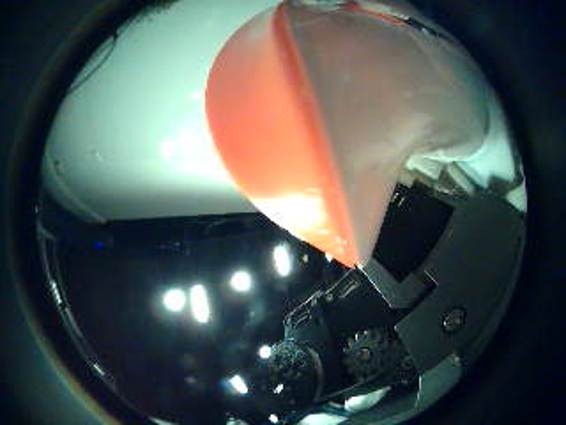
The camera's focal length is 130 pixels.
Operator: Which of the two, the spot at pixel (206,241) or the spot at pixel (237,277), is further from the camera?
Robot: spot at pixel (206,241)
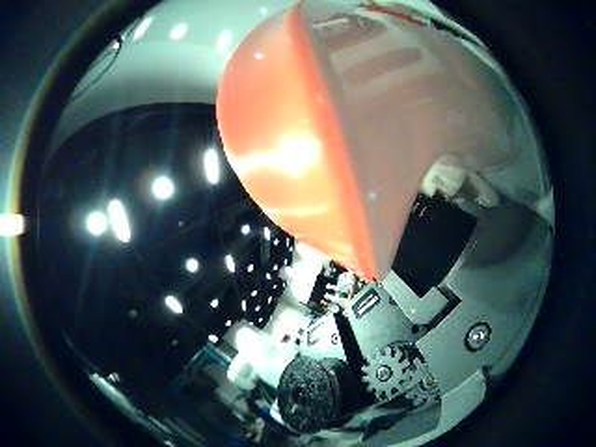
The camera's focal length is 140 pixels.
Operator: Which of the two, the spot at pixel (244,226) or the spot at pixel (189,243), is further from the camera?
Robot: spot at pixel (244,226)
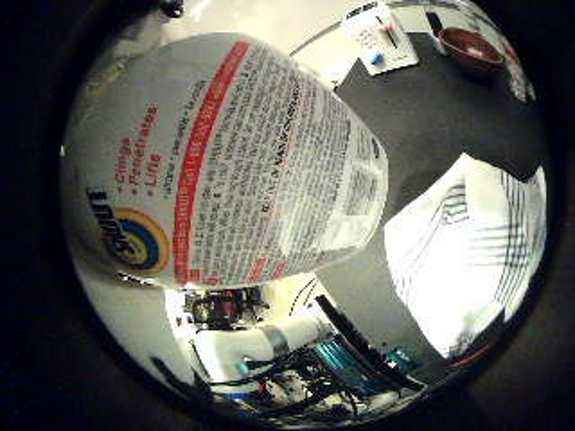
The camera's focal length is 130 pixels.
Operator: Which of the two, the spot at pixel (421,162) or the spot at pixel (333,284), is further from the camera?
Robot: spot at pixel (333,284)
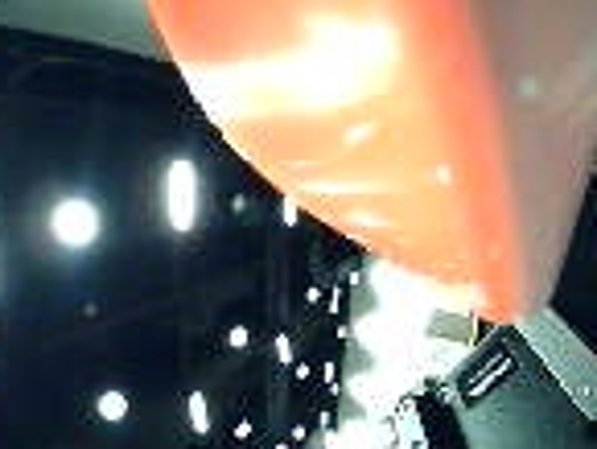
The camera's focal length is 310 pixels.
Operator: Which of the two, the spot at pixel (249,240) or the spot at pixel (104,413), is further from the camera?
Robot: spot at pixel (249,240)
